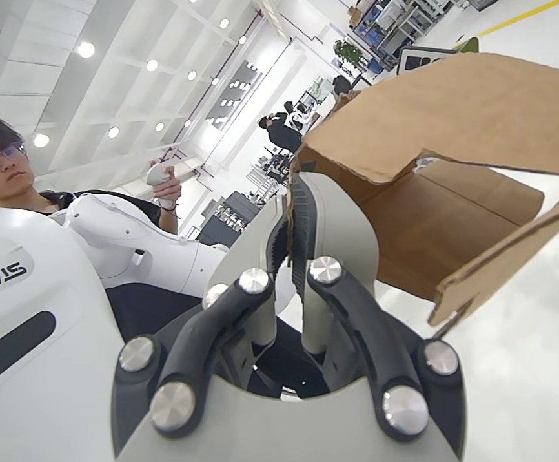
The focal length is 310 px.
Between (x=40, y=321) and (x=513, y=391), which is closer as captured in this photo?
(x=40, y=321)

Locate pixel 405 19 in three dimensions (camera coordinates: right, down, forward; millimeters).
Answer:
(1826, -3098, 4021)

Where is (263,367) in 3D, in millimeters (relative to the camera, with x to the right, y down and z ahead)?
(-49, 383, 936)

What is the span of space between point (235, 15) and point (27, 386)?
6.523 meters

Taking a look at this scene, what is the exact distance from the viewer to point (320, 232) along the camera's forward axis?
0.311 feet

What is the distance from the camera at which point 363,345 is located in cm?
7.0

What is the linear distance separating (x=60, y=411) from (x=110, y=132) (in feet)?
16.993

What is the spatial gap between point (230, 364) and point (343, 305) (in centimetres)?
3.1

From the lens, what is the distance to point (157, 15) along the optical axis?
151.47 inches

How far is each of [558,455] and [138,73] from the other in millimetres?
5271

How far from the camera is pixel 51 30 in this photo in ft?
9.029

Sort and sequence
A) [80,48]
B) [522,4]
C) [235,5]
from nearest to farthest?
1. [522,4]
2. [80,48]
3. [235,5]

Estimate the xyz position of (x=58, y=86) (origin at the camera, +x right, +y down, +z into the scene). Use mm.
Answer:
(-2516, -1618, 3392)

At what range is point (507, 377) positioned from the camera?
1.135 feet

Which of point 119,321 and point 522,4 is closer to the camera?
point 119,321

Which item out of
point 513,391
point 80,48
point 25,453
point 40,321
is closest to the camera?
point 25,453

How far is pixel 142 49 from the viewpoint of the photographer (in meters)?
4.078

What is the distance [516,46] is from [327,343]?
106.27 inches

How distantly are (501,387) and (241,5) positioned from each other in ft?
21.650

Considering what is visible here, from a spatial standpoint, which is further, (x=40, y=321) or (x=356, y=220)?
(x=40, y=321)

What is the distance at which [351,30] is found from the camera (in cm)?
453.9

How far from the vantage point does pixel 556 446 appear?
267 mm

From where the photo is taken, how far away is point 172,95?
539.6cm
